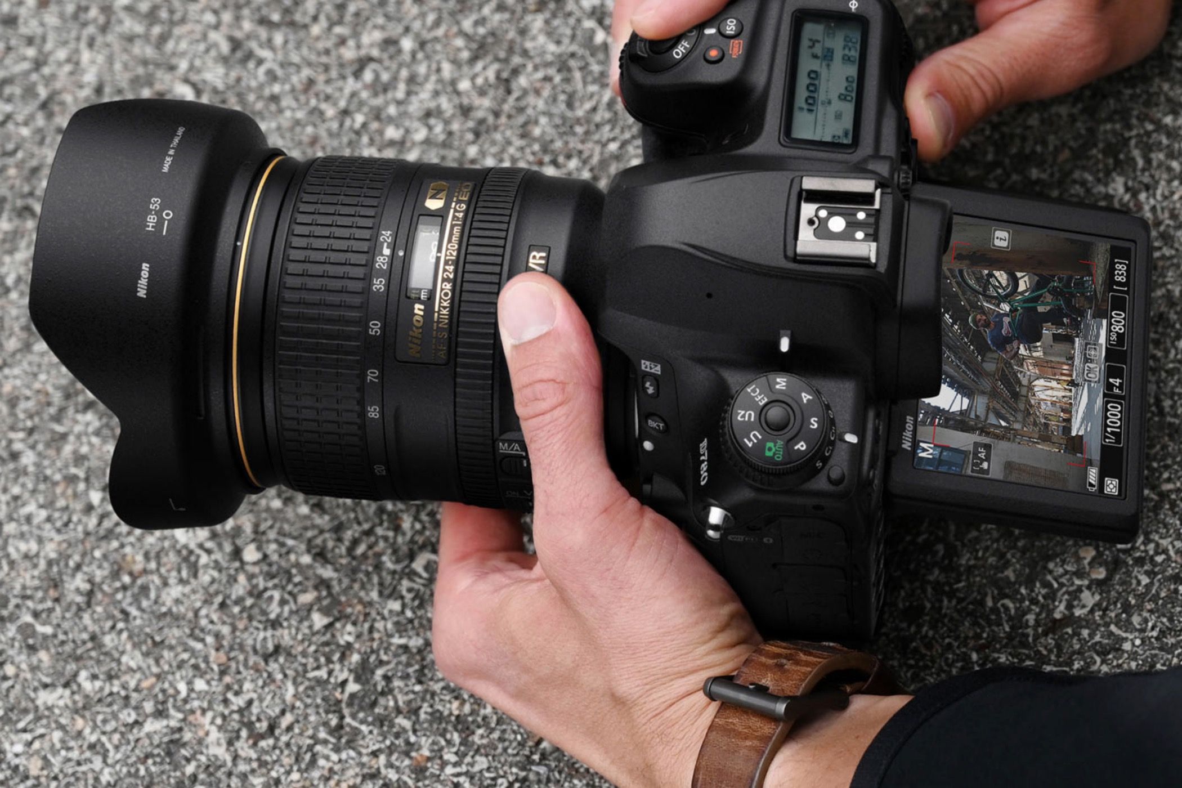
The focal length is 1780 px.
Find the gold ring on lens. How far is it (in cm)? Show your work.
Location: (238, 314)
Edges: (252, 482), (273, 159)
Apparent size = √((273 − 252)² + (482 − 159)²) = 324 px
Actual size ≈ 8.2 cm
Distance from the camera = focal length × actual size ÷ apparent size = 1780 × 8.2 ÷ 324 = 45.0 cm
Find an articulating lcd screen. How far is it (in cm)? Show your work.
Location: (1031, 361)
Edges: (1029, 483), (1035, 228)
Apparent size = √((1035 − 1029)² + (483 − 228)²) = 255 px
Actual size ≈ 6.6 cm
Distance from the camera = focal length × actual size ÷ apparent size = 1780 × 6.6 ÷ 255 = 46.1 cm
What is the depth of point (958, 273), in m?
0.47
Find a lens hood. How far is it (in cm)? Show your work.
Location: (150, 294)
Edges: (139, 103), (164, 524)
Apparent size = √((164 − 139)² + (524 − 103)²) = 422 px
Actual size ≈ 10.5 cm
Distance from the camera = focal length × actual size ÷ apparent size = 1780 × 10.5 ÷ 422 = 44.3 cm
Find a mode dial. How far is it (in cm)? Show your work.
Location: (782, 425)
Edges: (730, 402), (832, 450)
Apparent size = √((832 − 730)² + (450 − 402)²) = 113 px
Actual size ≈ 2.5 cm
Distance from the camera = focal length × actual size ÷ apparent size = 1780 × 2.5 ÷ 113 = 39.4 cm
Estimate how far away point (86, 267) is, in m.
0.43
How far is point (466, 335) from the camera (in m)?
0.44
